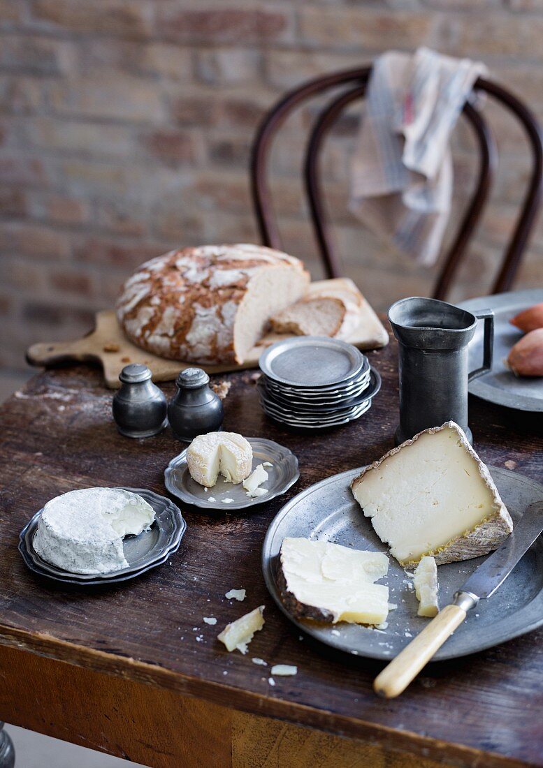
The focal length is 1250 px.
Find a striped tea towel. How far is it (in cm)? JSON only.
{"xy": [409, 147], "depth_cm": 186.4}
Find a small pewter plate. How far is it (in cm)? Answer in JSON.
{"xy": [132, 546], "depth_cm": 114.9}
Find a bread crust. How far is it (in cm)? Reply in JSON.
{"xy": [196, 299], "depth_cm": 151.6}
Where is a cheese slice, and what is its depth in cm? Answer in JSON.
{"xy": [434, 498], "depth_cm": 113.4}
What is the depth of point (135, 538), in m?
1.158
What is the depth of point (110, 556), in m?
1.112
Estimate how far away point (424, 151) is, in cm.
186.6
